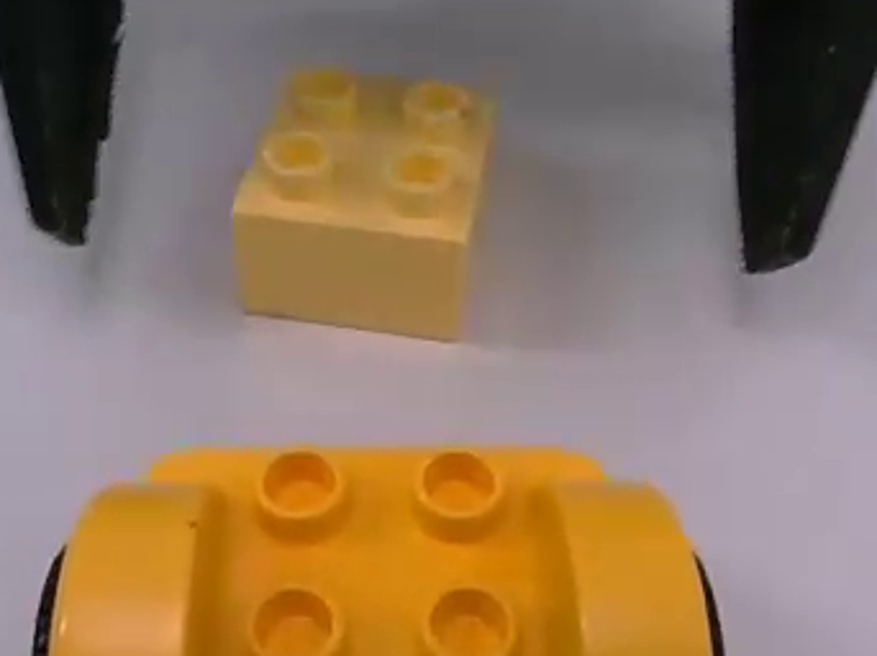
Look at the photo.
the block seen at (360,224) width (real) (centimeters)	3.2
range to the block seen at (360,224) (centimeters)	13.3
